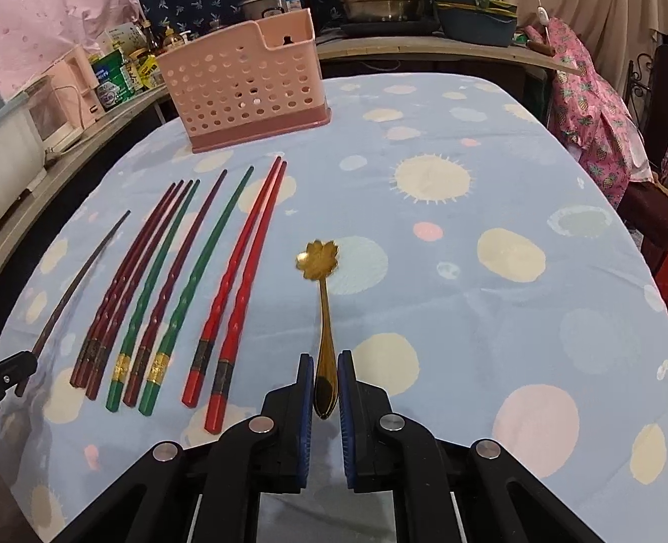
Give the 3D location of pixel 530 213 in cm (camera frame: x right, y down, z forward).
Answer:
(14.5, -4.5, 19.5)

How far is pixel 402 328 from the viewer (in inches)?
6.16

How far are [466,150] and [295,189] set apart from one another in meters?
0.163

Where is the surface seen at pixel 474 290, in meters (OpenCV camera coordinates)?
(0.079, 0.010, 0.163)

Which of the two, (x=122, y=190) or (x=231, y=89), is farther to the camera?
(x=122, y=190)

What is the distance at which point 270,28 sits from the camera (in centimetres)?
29.1

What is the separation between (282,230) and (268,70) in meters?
0.205

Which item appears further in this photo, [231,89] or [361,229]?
[231,89]

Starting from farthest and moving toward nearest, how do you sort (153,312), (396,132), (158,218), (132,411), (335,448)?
(396,132) → (158,218) → (153,312) → (132,411) → (335,448)

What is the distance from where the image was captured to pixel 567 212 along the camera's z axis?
0.191 metres

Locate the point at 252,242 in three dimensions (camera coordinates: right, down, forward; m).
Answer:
(-0.059, -0.021, 0.222)

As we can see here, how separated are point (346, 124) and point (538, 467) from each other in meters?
0.355

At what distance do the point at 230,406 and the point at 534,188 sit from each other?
26.8 centimetres

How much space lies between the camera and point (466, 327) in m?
0.150

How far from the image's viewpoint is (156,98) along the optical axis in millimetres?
578

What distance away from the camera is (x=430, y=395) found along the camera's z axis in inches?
5.16

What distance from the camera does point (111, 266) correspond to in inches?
9.53

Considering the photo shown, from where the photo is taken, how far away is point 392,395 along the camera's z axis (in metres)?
0.135

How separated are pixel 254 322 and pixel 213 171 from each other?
0.691 feet

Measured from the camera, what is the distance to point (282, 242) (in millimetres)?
216

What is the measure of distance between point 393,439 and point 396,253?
13.6 centimetres

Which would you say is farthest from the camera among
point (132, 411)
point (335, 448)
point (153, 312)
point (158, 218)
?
point (158, 218)

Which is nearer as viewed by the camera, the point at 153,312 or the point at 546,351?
the point at 546,351
